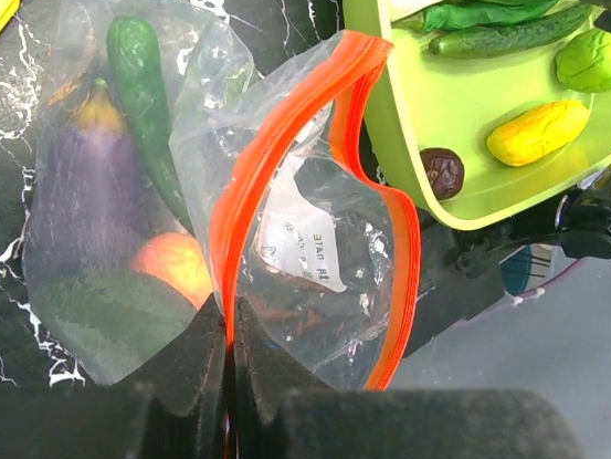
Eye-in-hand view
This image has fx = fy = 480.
Which of pixel (518, 314) and pixel (171, 352) is at the greater distance from the camera? Tell me briefly. Pixel (518, 314), by depth.
I'd like the distance from the camera to pixel (12, 311). Tell me briefly. 0.322 m from the camera.
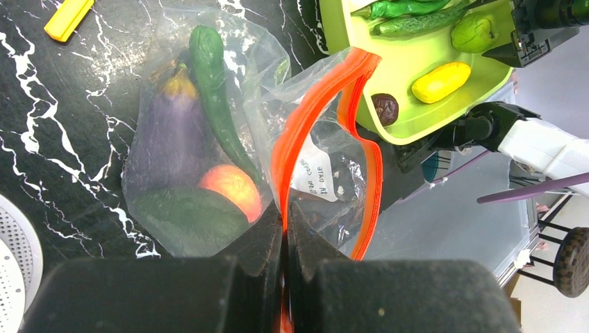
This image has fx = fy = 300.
Which of pixel (293, 218) and pixel (400, 291) is at the greater distance from the camera? Tell me briefly. Pixel (293, 218), by depth.
I'd like the distance from the camera to pixel (262, 225). Tell me briefly. 0.105 m from the camera.
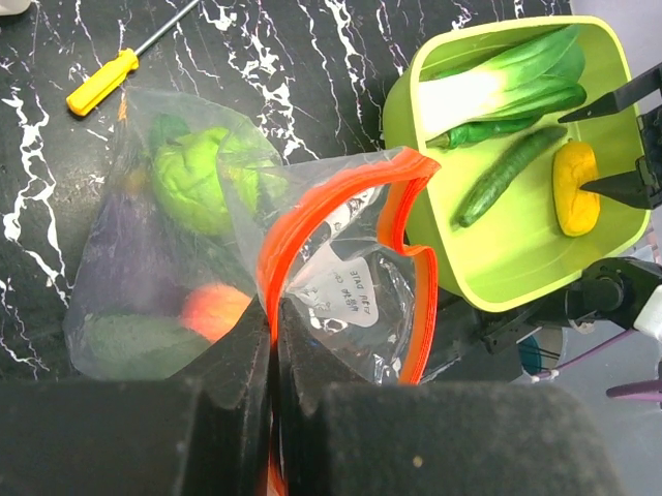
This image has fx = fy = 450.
Which of pixel (260, 122) and pixel (91, 257) is at the greater distance from the camera? Tell me briefly. Pixel (260, 122), by depth.
I'd like the distance from the camera to pixel (43, 68). Tell me briefly. 0.324 m from the camera.
